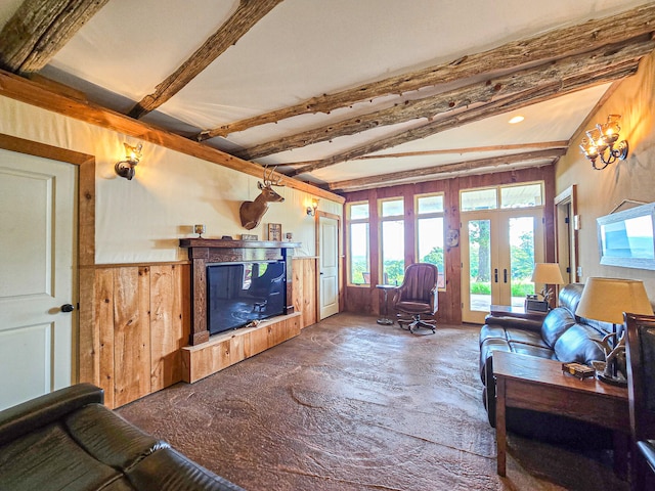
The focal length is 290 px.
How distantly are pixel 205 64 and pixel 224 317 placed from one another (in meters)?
2.69

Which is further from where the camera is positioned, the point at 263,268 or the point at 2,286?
the point at 263,268

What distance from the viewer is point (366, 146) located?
391cm

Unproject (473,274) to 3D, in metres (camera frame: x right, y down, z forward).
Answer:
(2.69, 0.54, 5.27)

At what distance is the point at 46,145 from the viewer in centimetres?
217

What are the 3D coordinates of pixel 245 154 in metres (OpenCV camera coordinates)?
(-1.13, -1.24, 3.92)

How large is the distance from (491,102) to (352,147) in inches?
68.9

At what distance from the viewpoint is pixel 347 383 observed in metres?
2.97

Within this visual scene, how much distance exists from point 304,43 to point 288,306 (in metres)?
3.60

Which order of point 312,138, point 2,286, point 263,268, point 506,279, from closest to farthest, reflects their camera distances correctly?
point 2,286
point 312,138
point 263,268
point 506,279

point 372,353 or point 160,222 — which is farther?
point 372,353

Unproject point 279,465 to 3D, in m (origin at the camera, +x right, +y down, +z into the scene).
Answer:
(-0.31, 1.43, 1.85)

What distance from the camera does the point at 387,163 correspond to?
4.72 m

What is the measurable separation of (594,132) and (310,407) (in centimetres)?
396

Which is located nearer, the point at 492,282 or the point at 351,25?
the point at 351,25

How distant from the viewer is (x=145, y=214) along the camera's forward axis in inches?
110

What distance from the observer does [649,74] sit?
6.64 feet

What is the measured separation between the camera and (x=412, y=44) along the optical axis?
1941 millimetres

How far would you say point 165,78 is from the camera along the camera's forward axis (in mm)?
2230

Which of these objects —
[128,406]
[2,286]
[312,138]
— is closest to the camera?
[2,286]

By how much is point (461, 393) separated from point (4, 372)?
367cm

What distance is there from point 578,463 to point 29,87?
4.54 meters

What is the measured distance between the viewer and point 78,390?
1.37 metres
